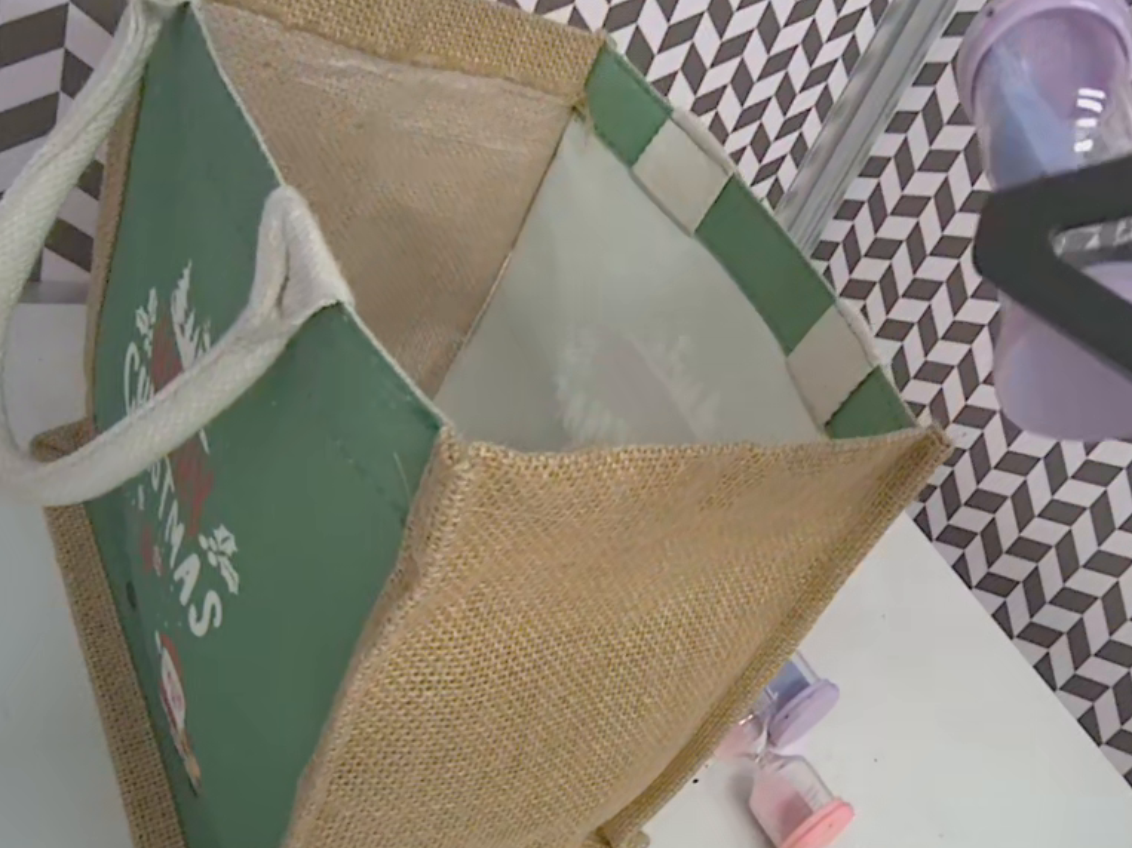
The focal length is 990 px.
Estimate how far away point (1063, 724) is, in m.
0.668
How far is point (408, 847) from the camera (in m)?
0.289
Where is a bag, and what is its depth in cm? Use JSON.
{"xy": [496, 452], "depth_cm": 20.0}
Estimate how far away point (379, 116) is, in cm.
37.2
